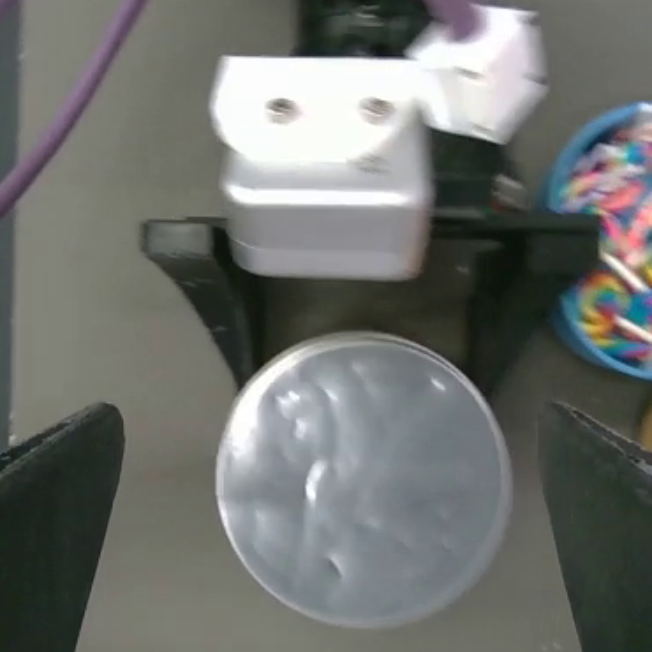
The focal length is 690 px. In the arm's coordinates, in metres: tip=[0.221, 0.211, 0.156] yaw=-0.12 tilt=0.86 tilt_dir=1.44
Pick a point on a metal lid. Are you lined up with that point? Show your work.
Metal lid: pixel (363, 462)
Going straight down, the gripper lands at: (327, 400)
Error right in the image ≈ 0.010 m
Error up in the image ≈ -0.018 m
Image right, in the arm's axes = (cos(yaw), sin(yaw)) = (cos(-0.12), sin(-0.12)) = (0.993, -0.120)
Image up, in the arm's axes = (-sin(yaw), cos(yaw)) = (0.120, 0.993)
Move = error right * image right + error up * image up = 0.010 * (0.993, -0.120) + (-0.018) * (0.120, 0.993) = (0.008, -0.019) m
New position = tip + move = (0.221, 0.211) + (0.008, -0.019) = (0.229, 0.192) m
Length of the move = sqrt(0.008^2 + (-0.019)^2) = 0.021 m
Lined up (within 0.02 m)? 0.021 >= 0.02, so no
